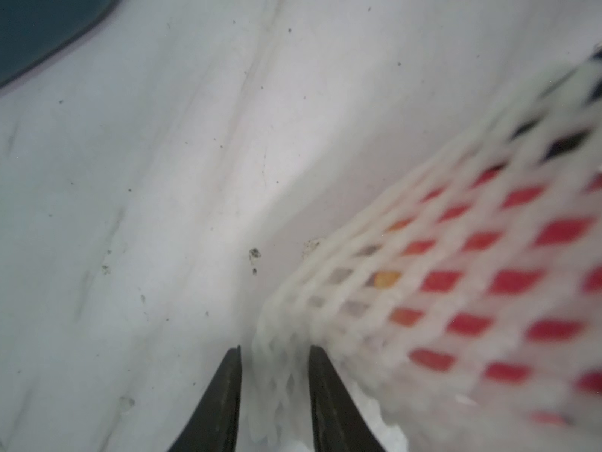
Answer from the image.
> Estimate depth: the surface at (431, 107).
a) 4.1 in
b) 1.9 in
a
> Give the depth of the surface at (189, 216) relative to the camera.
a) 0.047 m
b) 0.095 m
b
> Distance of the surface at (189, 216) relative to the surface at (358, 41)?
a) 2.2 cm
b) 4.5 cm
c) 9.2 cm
c
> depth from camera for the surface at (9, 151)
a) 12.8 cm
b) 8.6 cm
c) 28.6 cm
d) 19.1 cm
b
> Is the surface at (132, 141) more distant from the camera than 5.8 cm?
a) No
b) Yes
b
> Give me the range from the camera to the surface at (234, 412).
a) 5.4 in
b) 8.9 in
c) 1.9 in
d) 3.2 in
d
